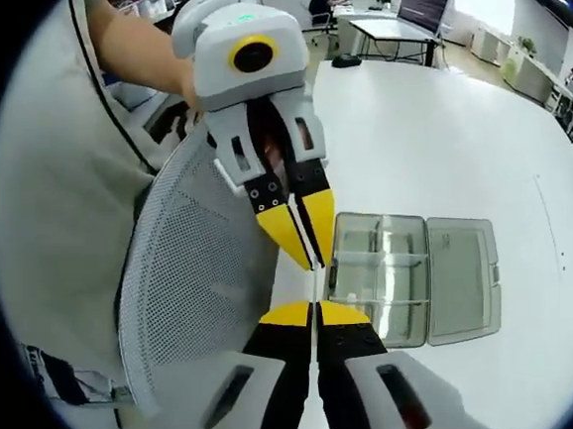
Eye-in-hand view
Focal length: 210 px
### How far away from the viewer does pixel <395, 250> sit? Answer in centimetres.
25.7 cm or so.

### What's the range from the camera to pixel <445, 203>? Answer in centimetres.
I'd say 26.5 cm.

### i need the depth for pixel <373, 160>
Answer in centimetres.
Somewhere near 33.8 cm.

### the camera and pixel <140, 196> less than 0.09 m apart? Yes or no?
no

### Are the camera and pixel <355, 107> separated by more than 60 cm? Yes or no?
no

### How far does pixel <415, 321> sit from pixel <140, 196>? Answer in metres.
Roughly 0.356 m in a straight line.

